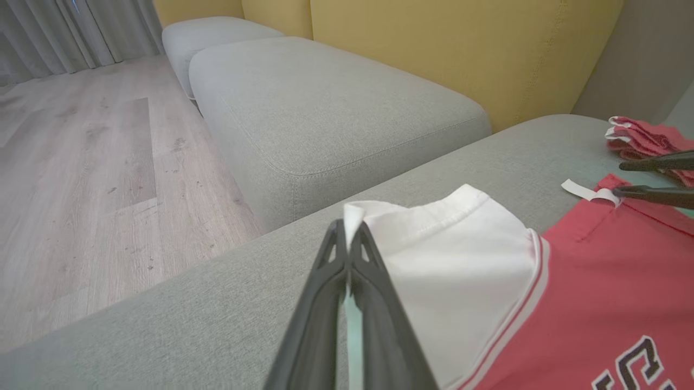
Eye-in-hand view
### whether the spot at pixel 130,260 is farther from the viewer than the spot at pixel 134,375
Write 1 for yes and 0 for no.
1

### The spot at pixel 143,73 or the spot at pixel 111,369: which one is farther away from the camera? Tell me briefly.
The spot at pixel 143,73.

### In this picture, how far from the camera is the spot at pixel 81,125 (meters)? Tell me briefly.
Maybe 1.385 metres.

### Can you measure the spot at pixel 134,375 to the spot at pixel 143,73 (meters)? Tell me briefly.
Approximately 2.710 metres.

